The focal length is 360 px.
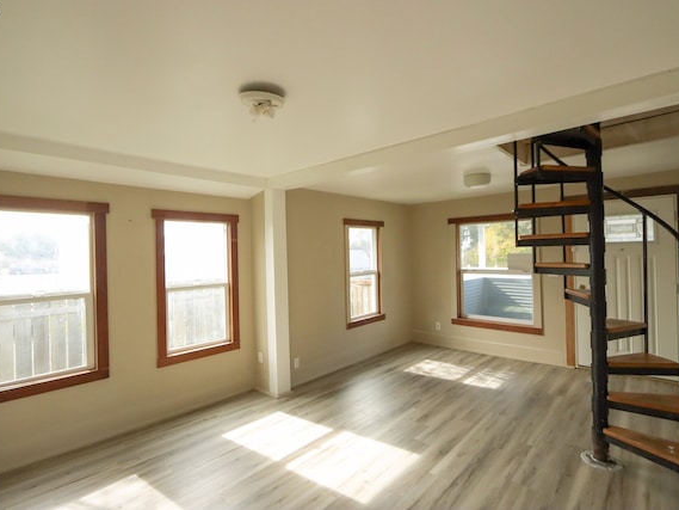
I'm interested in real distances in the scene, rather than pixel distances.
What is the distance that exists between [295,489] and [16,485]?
1925 mm

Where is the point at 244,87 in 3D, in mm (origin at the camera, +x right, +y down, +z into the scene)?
(-473, -826, 1761)

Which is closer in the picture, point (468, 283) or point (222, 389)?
point (222, 389)

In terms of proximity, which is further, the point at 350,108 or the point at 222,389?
the point at 222,389

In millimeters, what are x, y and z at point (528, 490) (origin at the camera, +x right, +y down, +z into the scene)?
(1199, 1499, 2335)

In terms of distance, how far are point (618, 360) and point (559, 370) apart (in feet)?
6.87

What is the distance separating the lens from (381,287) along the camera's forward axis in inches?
218

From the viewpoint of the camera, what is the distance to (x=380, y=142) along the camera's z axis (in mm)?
2761

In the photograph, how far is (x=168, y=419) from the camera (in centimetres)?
336

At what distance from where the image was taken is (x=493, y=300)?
5727mm

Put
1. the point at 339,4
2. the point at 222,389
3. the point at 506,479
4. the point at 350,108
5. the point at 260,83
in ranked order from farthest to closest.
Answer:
the point at 222,389 > the point at 506,479 > the point at 350,108 > the point at 260,83 > the point at 339,4

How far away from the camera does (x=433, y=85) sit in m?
1.82

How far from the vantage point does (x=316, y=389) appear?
13.4ft

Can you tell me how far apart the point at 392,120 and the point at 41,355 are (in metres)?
3.19

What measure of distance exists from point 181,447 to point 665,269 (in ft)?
17.1

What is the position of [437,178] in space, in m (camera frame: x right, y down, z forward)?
(1.10, -0.86, 4.10)

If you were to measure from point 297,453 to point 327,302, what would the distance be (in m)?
2.12

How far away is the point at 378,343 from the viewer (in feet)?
17.9

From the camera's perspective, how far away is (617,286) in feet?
14.3

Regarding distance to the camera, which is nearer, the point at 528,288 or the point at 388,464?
the point at 388,464

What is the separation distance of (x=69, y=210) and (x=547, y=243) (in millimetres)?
3831

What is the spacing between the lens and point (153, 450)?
2816mm

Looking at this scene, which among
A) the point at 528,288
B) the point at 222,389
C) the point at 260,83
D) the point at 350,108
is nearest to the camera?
the point at 260,83
